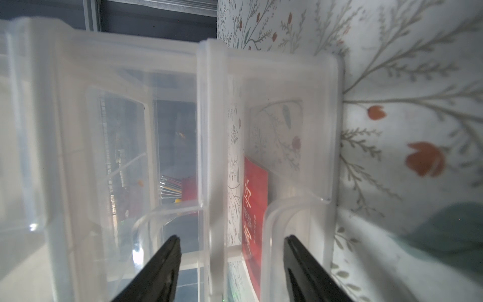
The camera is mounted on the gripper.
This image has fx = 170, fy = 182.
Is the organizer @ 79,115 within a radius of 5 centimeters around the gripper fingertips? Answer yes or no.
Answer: no
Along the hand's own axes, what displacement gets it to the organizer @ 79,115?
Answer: left by 7.5 centimeters / up by 6.5 centimeters / forward by 1.6 centimeters
